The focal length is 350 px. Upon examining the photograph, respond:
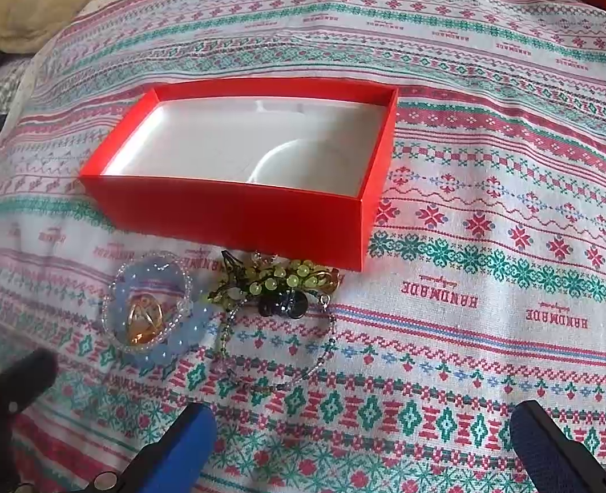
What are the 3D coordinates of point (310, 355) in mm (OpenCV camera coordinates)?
(3, 52, 166)

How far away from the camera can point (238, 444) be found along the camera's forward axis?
13.9 cm

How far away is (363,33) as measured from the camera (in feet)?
1.072

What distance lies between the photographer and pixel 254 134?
207 mm

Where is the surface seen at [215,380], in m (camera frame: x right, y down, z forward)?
(-0.046, 0.065, 0.166)

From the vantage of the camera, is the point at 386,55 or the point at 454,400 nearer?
the point at 454,400

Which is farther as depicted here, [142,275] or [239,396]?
[142,275]

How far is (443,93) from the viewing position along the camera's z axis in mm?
252

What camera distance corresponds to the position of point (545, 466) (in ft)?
0.201

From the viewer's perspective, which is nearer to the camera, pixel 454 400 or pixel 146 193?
pixel 454 400

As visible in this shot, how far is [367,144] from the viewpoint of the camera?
0.185 meters

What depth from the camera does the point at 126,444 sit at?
145 mm

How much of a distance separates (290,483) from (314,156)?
0.162 m

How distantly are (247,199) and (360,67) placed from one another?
0.619 ft

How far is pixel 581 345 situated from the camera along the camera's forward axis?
0.142 meters

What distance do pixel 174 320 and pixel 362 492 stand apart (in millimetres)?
132

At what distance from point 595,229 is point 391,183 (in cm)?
14.6
